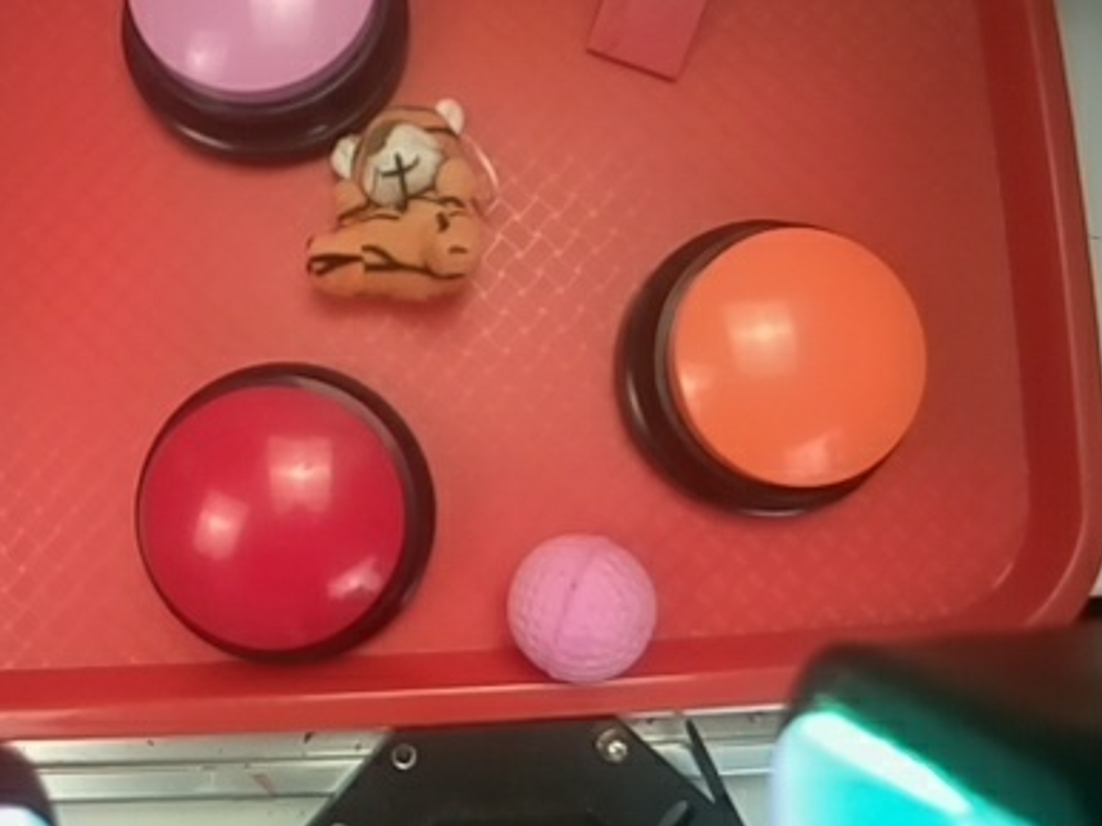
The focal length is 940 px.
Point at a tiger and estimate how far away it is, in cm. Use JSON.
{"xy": [408, 217], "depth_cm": 25.2}
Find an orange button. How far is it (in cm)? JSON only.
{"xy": [784, 357], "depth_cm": 24.3}
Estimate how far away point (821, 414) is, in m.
0.24
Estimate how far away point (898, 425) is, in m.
0.24
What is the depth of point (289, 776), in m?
0.27
